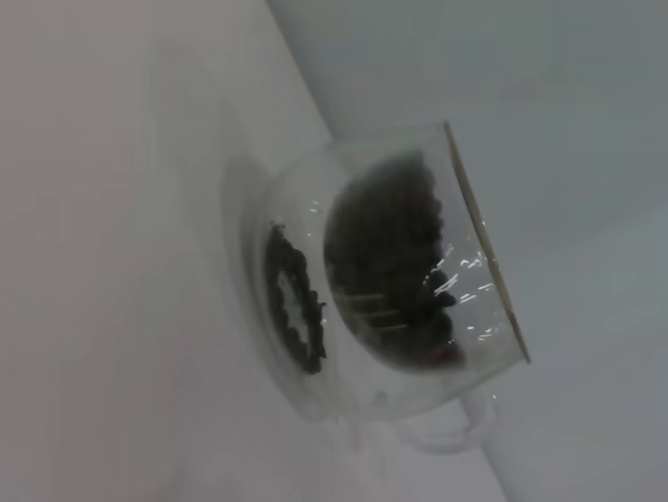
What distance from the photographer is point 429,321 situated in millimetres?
253

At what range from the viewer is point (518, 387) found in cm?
69.2

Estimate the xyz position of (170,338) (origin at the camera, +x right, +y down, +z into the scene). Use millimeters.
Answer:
(-41, 22, 187)

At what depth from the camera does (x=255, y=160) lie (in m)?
0.310

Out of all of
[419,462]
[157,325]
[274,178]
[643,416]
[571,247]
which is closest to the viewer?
[157,325]

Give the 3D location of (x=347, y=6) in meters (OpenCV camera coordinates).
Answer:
(0.008, -0.147, 0.446)

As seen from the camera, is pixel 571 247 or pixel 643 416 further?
pixel 643 416

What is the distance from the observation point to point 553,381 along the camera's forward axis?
2.258 ft

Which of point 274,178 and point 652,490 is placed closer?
point 274,178

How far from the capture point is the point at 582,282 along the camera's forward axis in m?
0.608

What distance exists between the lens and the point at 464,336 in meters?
0.254

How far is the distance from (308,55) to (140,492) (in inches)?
14.09

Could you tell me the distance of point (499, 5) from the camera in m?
0.452

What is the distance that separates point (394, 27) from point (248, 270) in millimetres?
255

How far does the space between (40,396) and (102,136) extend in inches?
3.10

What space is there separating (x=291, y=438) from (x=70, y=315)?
11.4cm

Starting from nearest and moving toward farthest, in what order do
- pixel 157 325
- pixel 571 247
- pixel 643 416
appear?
1. pixel 157 325
2. pixel 571 247
3. pixel 643 416

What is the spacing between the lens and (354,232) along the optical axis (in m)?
0.267

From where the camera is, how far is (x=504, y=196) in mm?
546

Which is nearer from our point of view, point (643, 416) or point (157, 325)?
point (157, 325)

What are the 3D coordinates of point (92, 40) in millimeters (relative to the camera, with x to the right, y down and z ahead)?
(-66, -57, 203)

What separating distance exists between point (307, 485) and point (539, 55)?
1.110 ft

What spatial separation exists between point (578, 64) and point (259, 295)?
318mm
